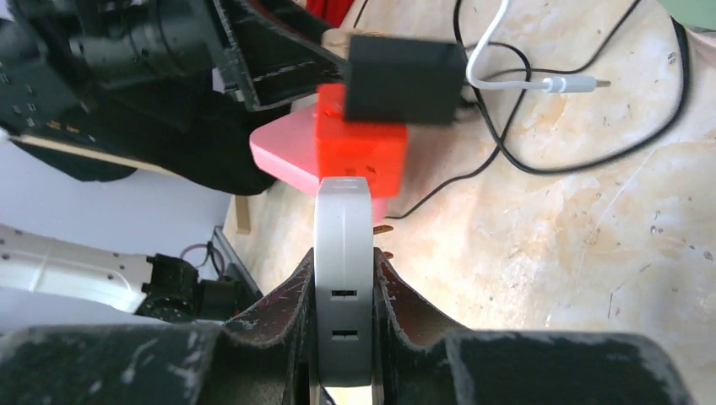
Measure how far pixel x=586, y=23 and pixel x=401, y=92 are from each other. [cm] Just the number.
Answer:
11.6
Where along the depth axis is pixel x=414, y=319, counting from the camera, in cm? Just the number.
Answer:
8.3
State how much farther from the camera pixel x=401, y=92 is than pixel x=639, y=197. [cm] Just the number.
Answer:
4.3
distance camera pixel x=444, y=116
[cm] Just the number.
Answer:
22.4
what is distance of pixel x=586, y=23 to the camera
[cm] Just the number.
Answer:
21.1
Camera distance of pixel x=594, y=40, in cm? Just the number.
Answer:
20.4
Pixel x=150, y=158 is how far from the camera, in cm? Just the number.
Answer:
44.4
